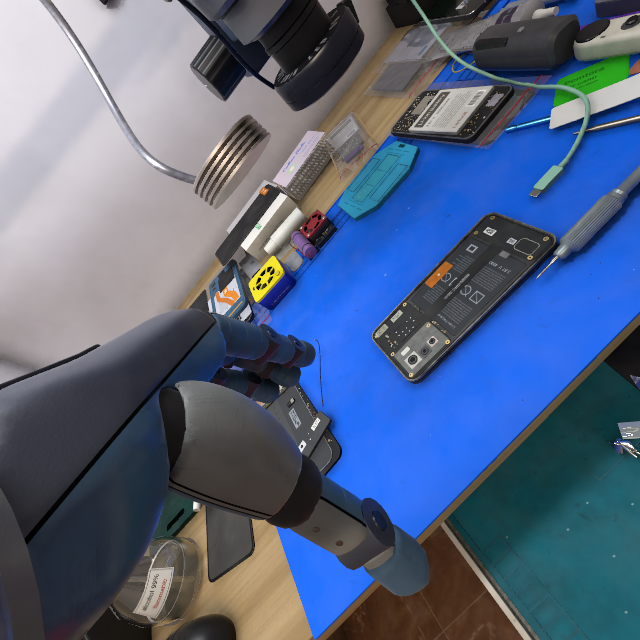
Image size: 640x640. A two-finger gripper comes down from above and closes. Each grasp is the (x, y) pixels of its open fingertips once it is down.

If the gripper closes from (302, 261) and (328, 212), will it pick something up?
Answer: Yes

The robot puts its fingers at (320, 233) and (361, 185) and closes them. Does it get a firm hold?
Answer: No

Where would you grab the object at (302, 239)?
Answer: [[296, 257], [336, 215]]

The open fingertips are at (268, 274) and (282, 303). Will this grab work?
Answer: Yes

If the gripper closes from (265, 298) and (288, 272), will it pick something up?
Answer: No

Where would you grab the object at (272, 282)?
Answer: [[258, 305], [295, 265]]

